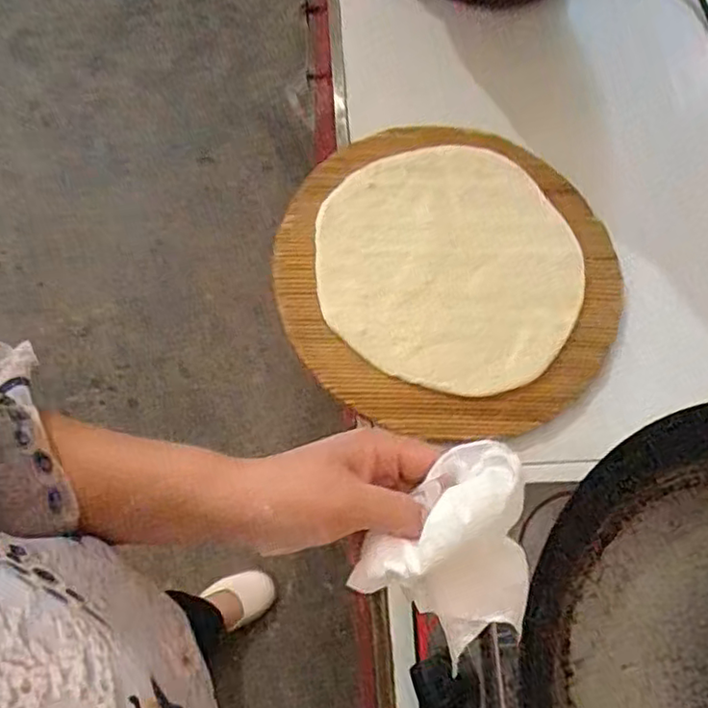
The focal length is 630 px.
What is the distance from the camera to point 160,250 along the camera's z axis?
59.4 centimetres

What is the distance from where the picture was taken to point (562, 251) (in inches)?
26.99

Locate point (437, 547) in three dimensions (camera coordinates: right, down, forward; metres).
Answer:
(0.041, 0.095, 0.309)

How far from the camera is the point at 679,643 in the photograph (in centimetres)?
43.8

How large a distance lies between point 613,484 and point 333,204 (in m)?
0.414

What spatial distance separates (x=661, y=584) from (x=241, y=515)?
12.29 inches

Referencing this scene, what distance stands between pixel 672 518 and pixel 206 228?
0.447m

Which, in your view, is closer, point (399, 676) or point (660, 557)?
point (660, 557)

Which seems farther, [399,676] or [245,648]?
[245,648]

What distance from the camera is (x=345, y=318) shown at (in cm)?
64.3

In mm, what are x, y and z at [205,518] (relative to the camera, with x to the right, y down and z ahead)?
(-79, 87, 337)

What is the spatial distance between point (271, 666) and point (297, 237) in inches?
37.10

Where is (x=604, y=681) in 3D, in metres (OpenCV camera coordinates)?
(0.168, 0.220, 0.426)

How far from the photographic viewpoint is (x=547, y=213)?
701 millimetres

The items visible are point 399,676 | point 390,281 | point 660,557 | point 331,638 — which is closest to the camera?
point 660,557

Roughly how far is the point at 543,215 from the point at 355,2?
0.437m

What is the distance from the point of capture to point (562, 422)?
640 mm

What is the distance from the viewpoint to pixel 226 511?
32.8cm

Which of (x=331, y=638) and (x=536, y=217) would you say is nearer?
(x=536, y=217)

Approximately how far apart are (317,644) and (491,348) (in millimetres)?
877

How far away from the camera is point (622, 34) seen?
32.83 inches

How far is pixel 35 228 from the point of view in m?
0.561

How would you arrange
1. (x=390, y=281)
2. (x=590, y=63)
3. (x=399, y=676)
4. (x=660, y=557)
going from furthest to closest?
(x=590, y=63), (x=390, y=281), (x=399, y=676), (x=660, y=557)
